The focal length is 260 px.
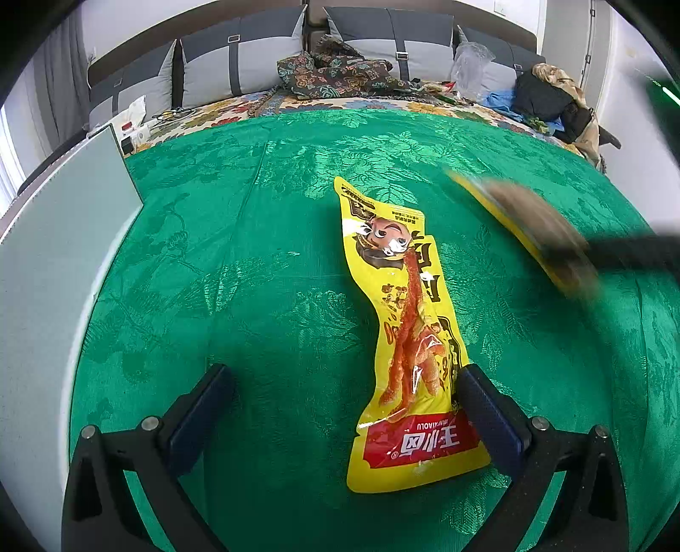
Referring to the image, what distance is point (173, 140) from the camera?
323 millimetres

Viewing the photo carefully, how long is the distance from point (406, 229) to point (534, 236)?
0.095m

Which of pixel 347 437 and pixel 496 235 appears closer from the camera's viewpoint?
pixel 347 437

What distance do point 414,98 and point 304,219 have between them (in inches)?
31.54

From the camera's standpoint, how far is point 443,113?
23.42 inches

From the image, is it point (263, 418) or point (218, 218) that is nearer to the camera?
point (263, 418)

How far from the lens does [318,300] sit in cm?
13.7

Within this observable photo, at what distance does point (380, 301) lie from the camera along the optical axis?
4.61 inches

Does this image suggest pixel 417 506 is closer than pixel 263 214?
Yes

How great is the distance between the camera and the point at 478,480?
0.081m

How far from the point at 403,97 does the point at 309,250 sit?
2.677 ft

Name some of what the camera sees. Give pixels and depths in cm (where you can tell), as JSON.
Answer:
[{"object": "grey panel", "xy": [55, 255]}, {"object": "long yellow snack pouch", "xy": [408, 340], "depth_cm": 10.7}]

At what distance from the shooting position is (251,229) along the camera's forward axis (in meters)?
0.172

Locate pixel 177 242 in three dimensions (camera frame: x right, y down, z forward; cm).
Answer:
(-12.6, -3.7, 16.8)

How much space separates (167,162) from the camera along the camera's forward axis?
0.266 m

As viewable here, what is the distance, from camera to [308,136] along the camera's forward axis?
0.271 meters

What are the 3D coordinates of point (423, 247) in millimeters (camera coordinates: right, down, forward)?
(46, -25, 144)

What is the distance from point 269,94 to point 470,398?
991mm
